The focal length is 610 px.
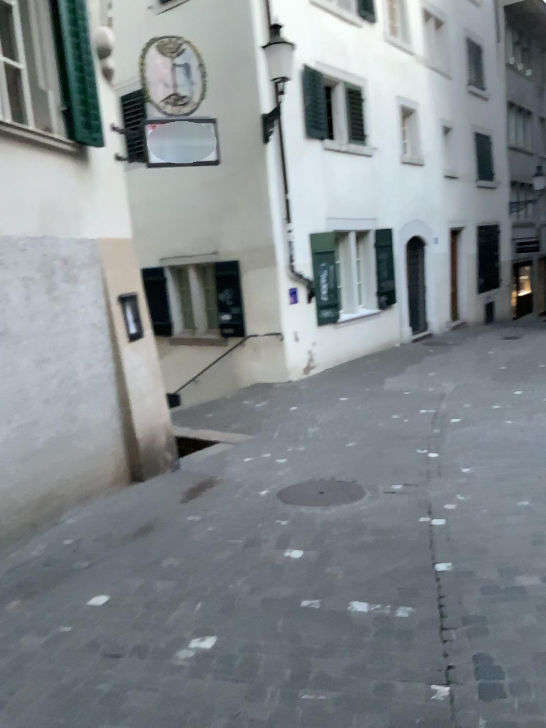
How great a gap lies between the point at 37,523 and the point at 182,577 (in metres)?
1.41

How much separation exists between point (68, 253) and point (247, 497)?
7.81 ft

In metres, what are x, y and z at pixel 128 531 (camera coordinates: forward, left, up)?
(4.11, 0.97, -1.18)

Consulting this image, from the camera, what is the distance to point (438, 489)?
4723 millimetres

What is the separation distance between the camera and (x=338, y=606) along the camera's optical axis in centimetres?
295

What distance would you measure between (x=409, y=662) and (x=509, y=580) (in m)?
0.97

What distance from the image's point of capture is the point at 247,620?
9.26ft

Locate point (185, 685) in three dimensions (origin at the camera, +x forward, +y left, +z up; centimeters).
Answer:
(232, 33, -125)

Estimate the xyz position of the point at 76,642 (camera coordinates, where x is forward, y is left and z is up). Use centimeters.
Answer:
(267, 85, -125)

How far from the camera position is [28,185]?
168 inches

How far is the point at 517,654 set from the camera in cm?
247

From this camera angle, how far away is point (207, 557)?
361 cm

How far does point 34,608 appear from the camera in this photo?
3014 millimetres

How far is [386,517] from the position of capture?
165 inches

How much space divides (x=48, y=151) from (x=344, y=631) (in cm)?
386

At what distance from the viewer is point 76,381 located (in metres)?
4.84
